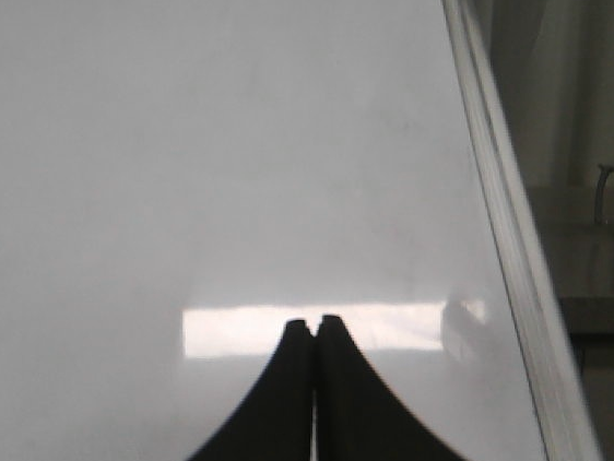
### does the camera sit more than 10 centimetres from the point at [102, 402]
Yes

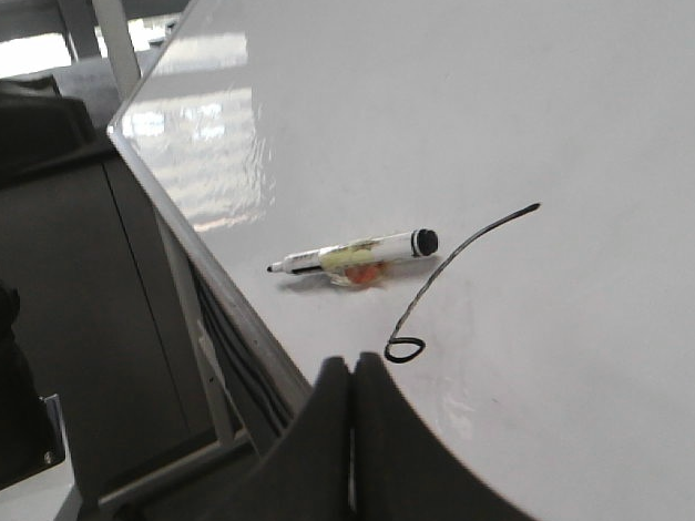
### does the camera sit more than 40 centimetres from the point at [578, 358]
No

